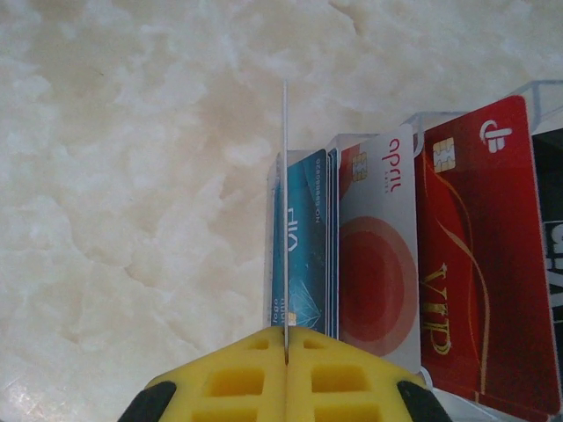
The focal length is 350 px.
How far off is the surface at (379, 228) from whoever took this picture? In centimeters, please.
12.8 centimeters

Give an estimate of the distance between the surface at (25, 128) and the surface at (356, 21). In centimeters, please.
20.4 centimeters

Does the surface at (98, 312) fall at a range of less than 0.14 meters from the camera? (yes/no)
No

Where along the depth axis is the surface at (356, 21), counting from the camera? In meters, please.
0.207 meters

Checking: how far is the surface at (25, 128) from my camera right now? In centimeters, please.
19.6 centimeters

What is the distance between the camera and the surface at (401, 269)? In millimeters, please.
118 millimeters

